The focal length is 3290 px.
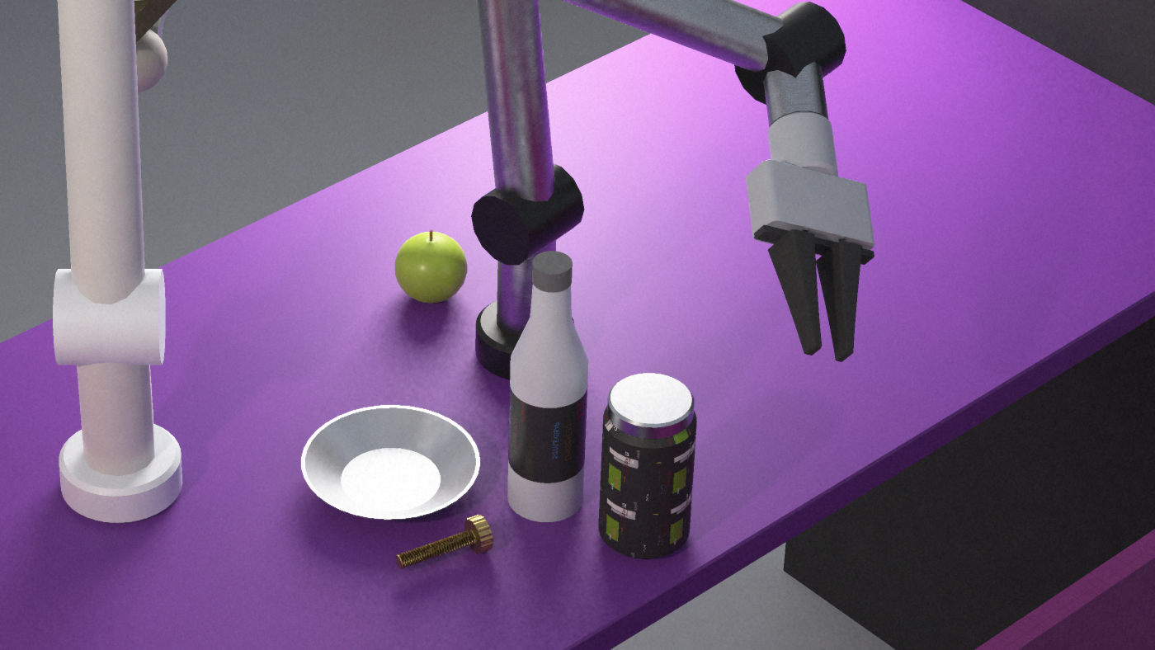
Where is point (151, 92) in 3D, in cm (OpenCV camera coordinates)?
(-59.7, -32.5, 461.1)

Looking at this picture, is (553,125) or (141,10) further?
(553,125)

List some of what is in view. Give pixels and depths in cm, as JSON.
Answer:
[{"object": "plate", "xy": [390, 462], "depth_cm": 263.6}, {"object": "bolt", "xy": [470, 536], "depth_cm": 254.6}]

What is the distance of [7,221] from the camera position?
171.45 inches

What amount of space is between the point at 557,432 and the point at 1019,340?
475 mm

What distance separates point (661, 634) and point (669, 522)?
1234mm

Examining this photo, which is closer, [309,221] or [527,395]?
[527,395]

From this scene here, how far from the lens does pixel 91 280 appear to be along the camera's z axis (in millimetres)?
2464

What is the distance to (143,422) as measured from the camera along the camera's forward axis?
2.547 metres

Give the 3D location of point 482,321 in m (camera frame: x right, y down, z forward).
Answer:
(-0.079, -0.003, 2.737)

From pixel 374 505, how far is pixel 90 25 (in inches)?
18.16

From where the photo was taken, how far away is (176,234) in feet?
14.246

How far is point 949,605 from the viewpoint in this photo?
3634 mm

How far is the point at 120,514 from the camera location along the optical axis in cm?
256.3

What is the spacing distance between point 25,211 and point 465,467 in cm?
189.3

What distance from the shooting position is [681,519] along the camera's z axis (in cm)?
254.1

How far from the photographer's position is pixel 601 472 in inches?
99.83
